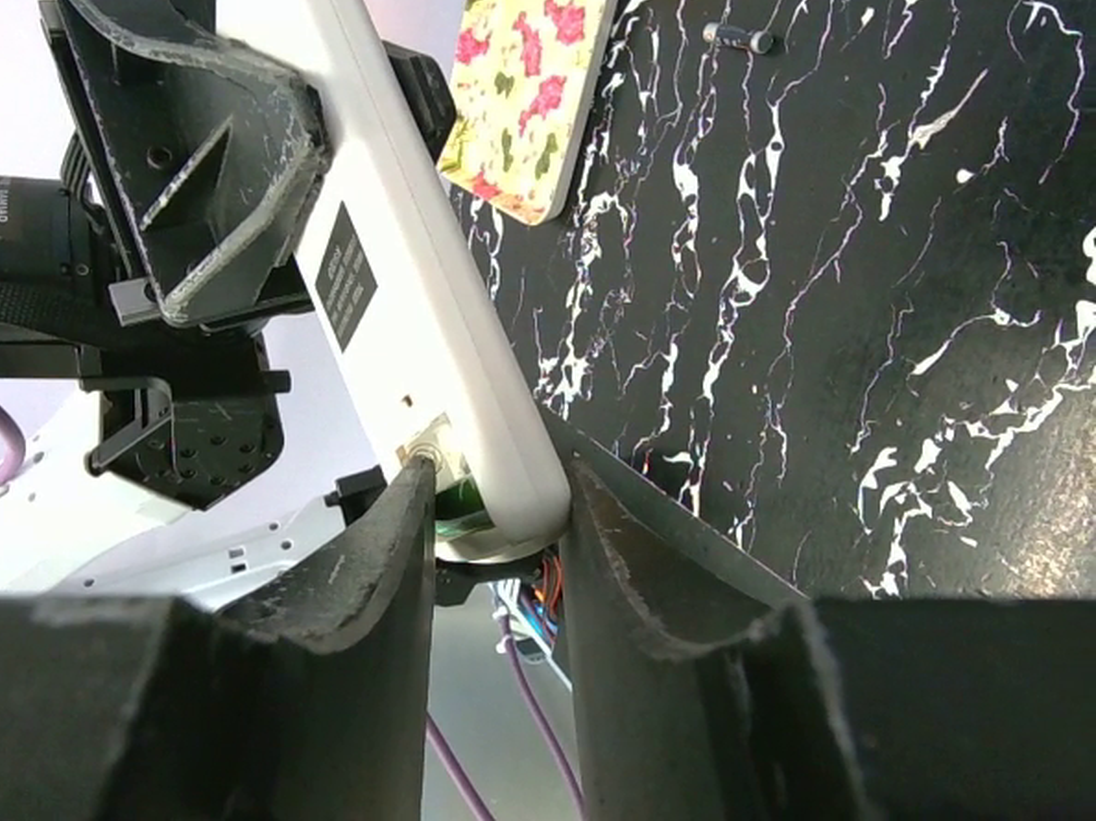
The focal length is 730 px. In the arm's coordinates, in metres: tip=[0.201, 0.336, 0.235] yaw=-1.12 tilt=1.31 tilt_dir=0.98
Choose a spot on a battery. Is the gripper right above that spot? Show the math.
Battery: at (738, 37)
Where the gripper would land: (1057, 470)
Gap right in the image ≈ -0.117 m
Gap up in the image ≈ 0.222 m
Image right, in the arm's axes = (cos(yaw), sin(yaw)) = (cos(-1.12), sin(-1.12)) = (0.436, -0.900)
Image up, in the arm's axes = (-sin(yaw), cos(yaw)) = (0.900, 0.436)
Move = gap right * image right + gap up * image up = -0.117 * (0.436, -0.900) + 0.222 * (0.900, 0.436) = (0.149, 0.202) m
Target = tip + move = (0.201, 0.336) + (0.149, 0.202) = (0.350, 0.538) m
Length of the move = sqrt(0.149^2 + 0.202^2) = 0.251 m
Lined up (within 0.02 m)? 0.251 >= 0.02, so no
